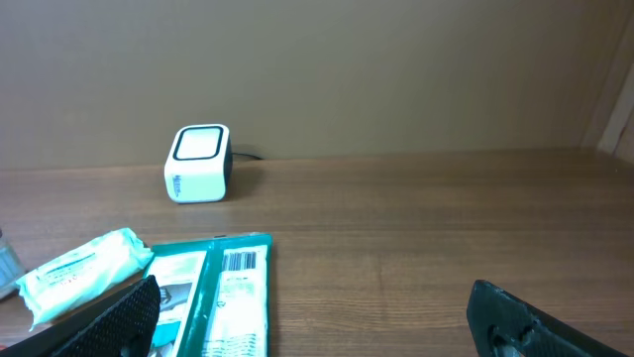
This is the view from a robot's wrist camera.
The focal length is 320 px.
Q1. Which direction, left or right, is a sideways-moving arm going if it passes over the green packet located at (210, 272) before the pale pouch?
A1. left

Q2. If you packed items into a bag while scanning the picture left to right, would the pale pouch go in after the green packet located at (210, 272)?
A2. no

